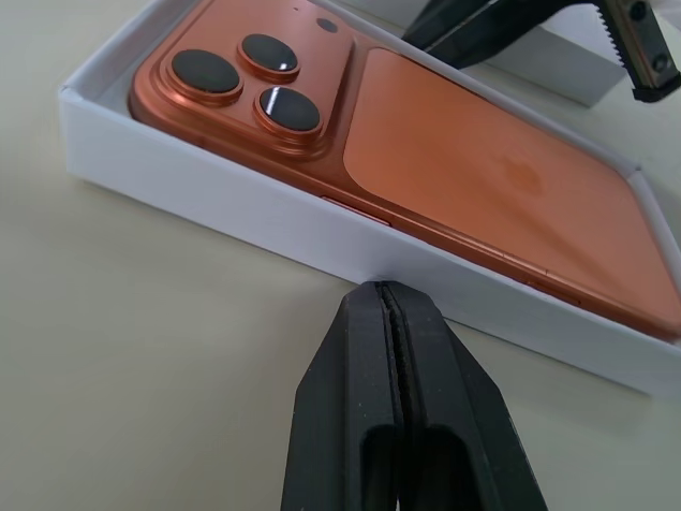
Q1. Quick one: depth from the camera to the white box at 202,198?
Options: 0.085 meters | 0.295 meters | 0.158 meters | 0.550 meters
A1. 0.085 meters

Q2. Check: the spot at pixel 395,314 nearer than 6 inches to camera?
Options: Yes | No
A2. Yes

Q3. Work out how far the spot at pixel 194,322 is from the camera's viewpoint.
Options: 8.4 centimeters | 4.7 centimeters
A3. 8.4 centimeters

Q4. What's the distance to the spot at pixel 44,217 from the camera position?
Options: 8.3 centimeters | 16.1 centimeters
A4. 8.3 centimeters

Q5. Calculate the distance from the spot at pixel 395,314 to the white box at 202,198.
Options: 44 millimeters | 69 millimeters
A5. 44 millimeters

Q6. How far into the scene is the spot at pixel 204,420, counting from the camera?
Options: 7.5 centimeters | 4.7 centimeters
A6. 7.5 centimeters

